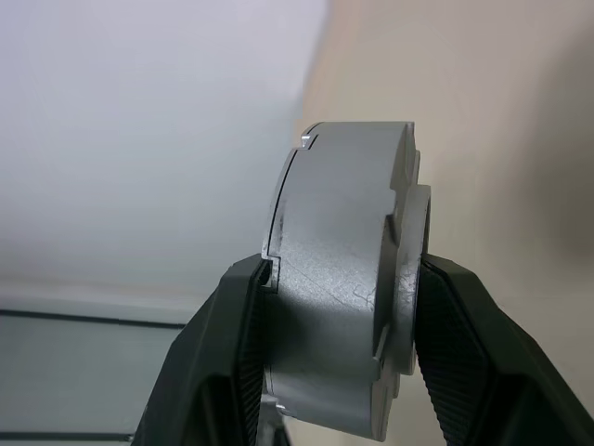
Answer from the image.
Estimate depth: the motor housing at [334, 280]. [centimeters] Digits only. 7.6
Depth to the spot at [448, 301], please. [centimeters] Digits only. 7.1
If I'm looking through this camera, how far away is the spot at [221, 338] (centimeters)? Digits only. 6.4
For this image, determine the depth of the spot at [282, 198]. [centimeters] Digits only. 8.7
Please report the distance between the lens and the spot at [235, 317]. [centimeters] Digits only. 6.7
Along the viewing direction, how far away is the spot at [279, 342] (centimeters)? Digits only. 8.1
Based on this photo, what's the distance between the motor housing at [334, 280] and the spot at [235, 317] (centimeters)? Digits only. 2.2
